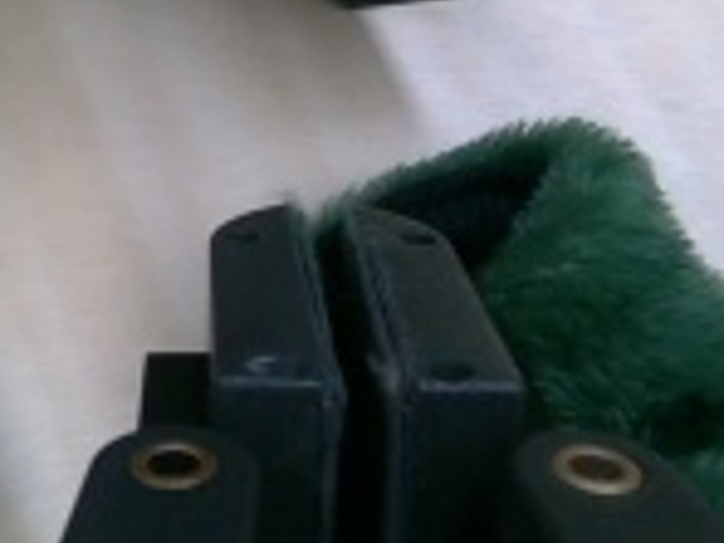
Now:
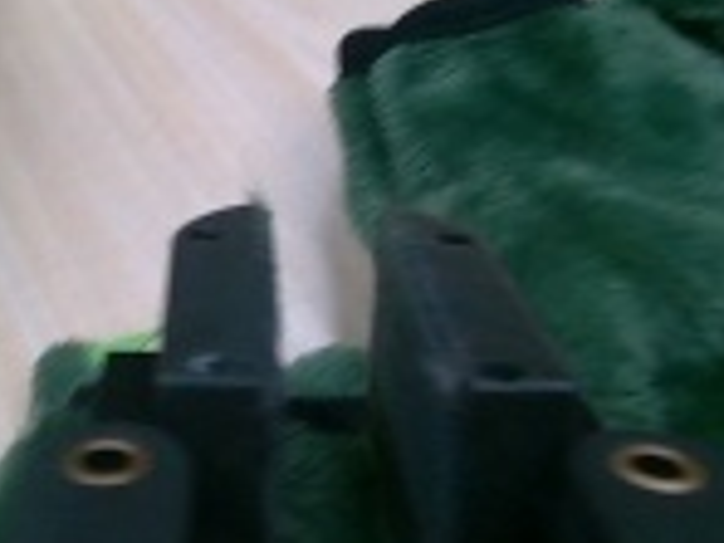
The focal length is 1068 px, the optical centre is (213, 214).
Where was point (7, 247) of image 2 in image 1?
hidden
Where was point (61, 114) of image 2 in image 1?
[712, 171]
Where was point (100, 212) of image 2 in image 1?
out of view
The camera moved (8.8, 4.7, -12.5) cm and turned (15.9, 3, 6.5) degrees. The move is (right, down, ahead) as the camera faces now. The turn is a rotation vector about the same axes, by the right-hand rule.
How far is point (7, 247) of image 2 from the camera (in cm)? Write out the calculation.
Same point in image 1: hidden, so can't triangulate
Depth by eye ≈ 22.7 cm
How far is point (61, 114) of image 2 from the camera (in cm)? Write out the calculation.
Same point in image 1: (712, 171)
Lens distortion: small
Corrected for the turn = (712, 171) rotated by (-15.9, -3, -6.5) degrees = (663, 415)
Shift in x = 663 − 61 = 602 px
Pixels from centre = 663 − 213 = 450 px
Depth = (focal length × move right − pixels from centre × move ahead) / shift = (1068 × 8.8 − 450 × (-12.5)) / 602 = (9398.4 − (-5625)) / 602 = 15023.4 / 602 = 25.0 cm
